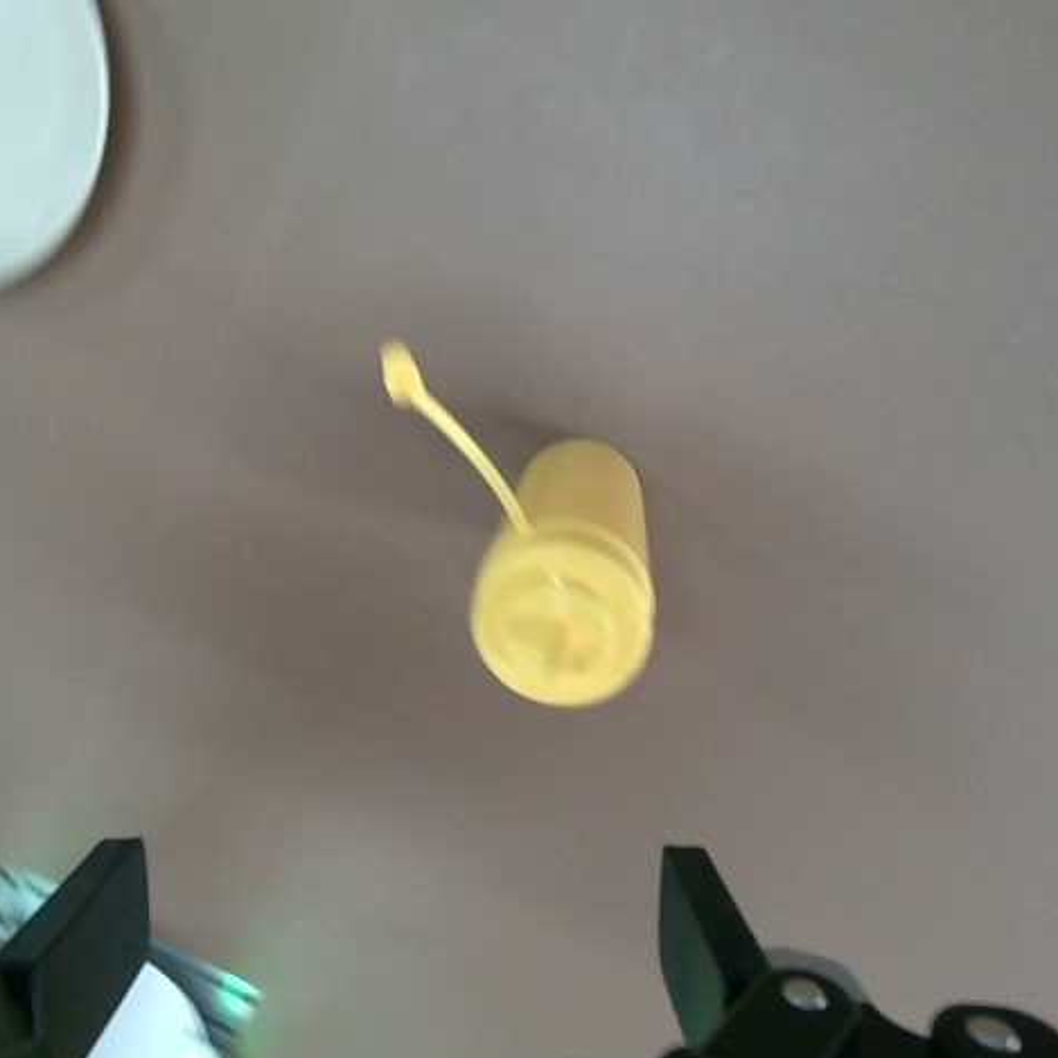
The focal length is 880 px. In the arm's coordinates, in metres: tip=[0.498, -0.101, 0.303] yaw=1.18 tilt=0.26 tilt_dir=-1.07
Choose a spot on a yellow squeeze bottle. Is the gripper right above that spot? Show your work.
Yellow squeeze bottle: pixel (567, 587)
Going straight down, the gripper lands at: (503, 589)
Gap right in the image ≈ 0.022 m
Gap up in the image ≈ 0.002 m
Image right, in the arm's axes = (cos(yaw), sin(yaw)) = (cos(1.18), sin(1.18)) = (0.381, 0.925)
Image up, in the arm's axes = (-sin(yaw), cos(yaw)) = (-0.925, 0.381)
Move = gap right × image right + gap up × image up = 0.022 × (0.381, 0.925) + 0.002 × (-0.925, 0.381) = (0.007, 0.021) m
Goal = tip + move = (0.498, -0.101) + (0.007, 0.021) = (0.505, -0.080) m
Length of the move = √(0.007² + 0.021²) = 0.022 m
Lined up (within 0.02 m)? 0.022 ≥ 0.02, so no
